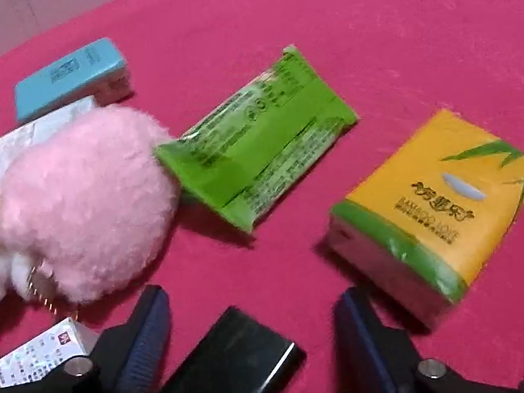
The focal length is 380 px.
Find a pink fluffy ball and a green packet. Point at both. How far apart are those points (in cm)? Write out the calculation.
Pink fluffy ball: at (89, 200), depth ~ 11.7 cm
Green packet: at (238, 161), depth ~ 14.8 cm
Difference across the image ~ 5.1 cm
Depth difference = 14.8 - 11.7 = 3.1 cm
Total distance = sqrt(difference across the image**2 + depth difference**2) = sqrt(5.1**2 + 3.1**2) = 6.0 cm
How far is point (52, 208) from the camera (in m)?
0.112
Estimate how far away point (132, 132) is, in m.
0.131
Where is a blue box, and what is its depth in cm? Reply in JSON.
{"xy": [96, 70], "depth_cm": 20.0}
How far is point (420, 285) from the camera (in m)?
0.105
